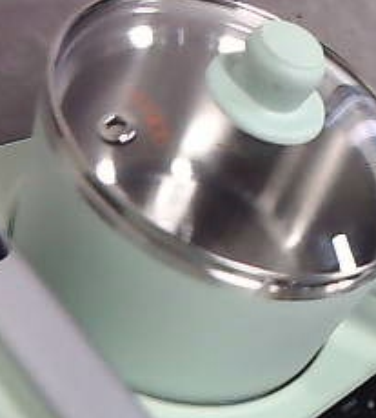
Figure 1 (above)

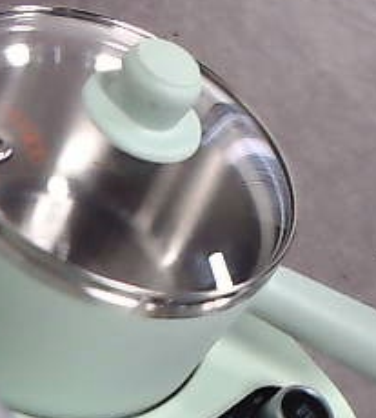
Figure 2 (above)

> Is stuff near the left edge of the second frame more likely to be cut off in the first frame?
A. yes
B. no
B. no
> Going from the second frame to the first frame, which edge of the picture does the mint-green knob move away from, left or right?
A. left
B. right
A. left
